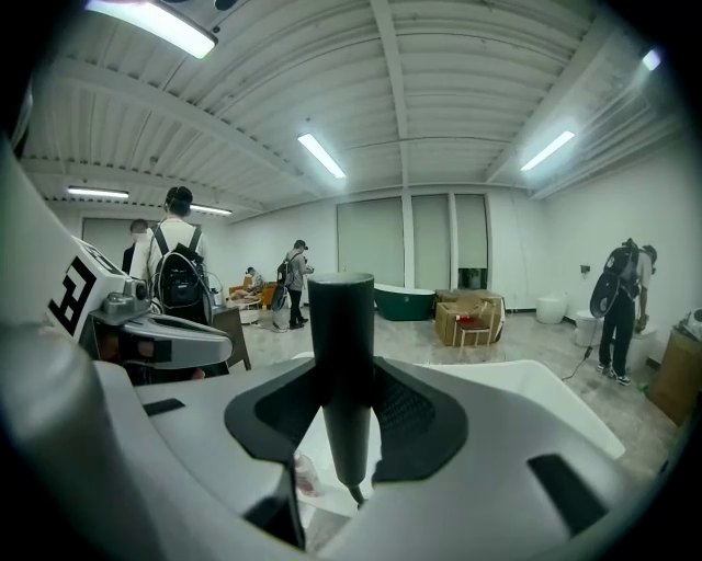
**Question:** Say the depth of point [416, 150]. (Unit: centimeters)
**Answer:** 215cm.

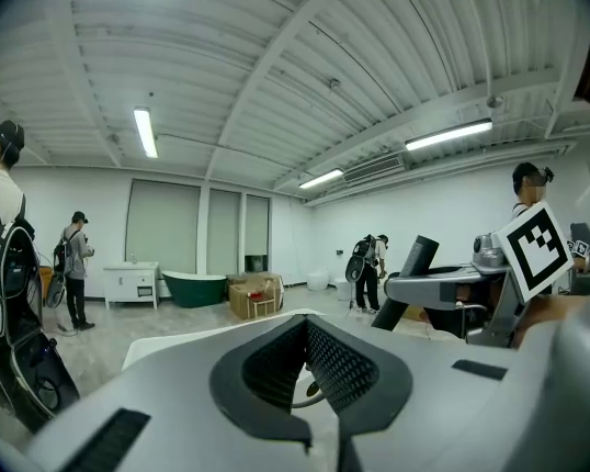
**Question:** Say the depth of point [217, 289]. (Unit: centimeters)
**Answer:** 312cm.

